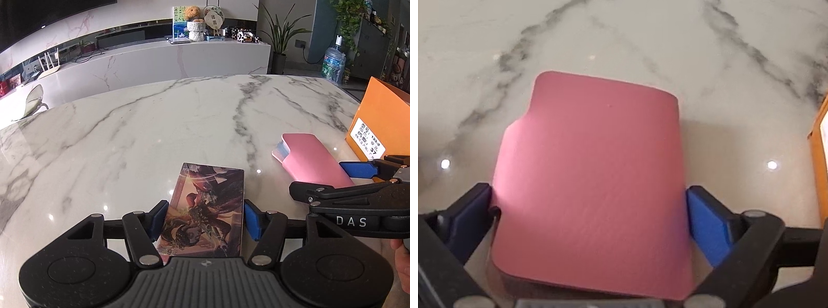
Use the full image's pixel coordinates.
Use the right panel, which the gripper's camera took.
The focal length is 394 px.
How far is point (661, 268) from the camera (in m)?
0.11
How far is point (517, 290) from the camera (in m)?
0.12
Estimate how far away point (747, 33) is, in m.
0.26
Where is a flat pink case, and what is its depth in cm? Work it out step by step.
Location: (592, 181)
Opposite edges: (494, 172), (684, 194)
Size in pixels = sqrt((684 - 494)^2 + (194 - 172)^2) = 191 px
Physical size ≈ 6.6 cm
Depth = focal length * physical size / size in pixels = 394 * 6.6 / 191 = 13.6 cm
